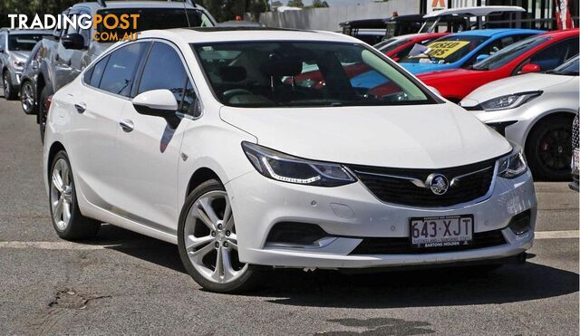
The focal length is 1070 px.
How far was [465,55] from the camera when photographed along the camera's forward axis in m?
16.0

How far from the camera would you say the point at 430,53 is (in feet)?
54.9

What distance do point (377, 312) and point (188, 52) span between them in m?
2.15

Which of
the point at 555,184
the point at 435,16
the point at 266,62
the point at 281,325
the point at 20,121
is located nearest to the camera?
the point at 281,325

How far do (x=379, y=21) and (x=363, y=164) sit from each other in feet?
78.6

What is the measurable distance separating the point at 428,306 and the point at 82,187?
2.88 meters

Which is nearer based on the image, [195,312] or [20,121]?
[195,312]

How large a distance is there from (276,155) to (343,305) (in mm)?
908

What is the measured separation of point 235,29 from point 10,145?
8.01 metres

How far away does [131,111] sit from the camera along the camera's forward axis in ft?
22.9

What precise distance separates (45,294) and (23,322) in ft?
1.99

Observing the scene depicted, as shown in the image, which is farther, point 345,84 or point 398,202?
point 345,84

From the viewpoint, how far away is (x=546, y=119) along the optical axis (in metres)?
11.1

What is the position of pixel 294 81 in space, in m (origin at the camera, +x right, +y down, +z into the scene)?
(0.03, -0.54, 6.67)

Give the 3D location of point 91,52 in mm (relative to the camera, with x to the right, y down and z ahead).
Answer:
(-2540, -1488, 13750)

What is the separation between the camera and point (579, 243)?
306 inches

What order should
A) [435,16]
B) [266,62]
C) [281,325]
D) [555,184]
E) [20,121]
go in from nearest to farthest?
[281,325] < [266,62] < [555,184] < [20,121] < [435,16]

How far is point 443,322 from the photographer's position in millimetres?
5461

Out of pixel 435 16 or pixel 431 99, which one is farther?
pixel 435 16

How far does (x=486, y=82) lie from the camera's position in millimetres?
13156

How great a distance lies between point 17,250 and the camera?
736 cm

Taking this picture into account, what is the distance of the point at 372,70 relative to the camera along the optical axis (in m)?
7.13

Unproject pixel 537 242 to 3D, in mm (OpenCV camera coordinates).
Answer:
(1796, 538, 7766)
